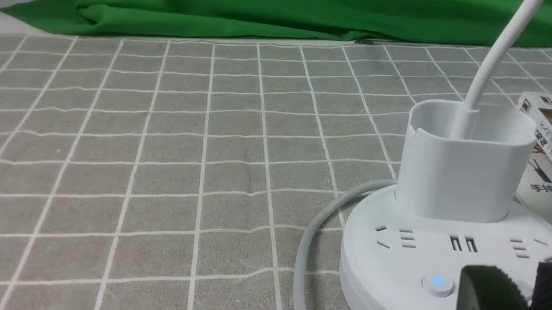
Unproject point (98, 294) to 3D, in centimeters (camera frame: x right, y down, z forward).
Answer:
(-9.6, 7.6, 29.8)

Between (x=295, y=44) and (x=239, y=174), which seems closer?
(x=239, y=174)

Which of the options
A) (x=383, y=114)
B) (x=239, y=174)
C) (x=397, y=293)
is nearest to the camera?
(x=397, y=293)

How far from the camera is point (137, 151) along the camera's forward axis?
0.42 meters

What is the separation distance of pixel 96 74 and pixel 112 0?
131 millimetres

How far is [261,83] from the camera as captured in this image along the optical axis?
0.53 meters

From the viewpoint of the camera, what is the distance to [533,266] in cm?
28.0

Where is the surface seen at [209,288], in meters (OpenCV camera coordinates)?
(-0.037, 0.075, 0.301)

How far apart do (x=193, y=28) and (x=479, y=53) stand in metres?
0.33

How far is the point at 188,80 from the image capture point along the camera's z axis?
0.53m

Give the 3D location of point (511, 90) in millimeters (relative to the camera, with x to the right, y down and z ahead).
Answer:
(237, -65, 528)

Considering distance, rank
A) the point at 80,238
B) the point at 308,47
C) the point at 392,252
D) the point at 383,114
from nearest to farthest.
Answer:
the point at 392,252
the point at 80,238
the point at 383,114
the point at 308,47

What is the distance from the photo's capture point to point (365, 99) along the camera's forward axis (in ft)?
1.65

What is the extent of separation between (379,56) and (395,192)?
294 millimetres

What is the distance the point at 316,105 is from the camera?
0.49 metres

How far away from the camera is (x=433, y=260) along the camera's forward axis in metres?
0.28

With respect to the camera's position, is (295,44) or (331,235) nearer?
(331,235)

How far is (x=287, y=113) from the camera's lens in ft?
1.56

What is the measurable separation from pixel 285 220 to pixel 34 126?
9.01 inches

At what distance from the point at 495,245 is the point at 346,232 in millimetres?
84

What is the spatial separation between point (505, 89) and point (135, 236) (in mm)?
390

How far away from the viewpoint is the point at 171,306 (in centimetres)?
29.1
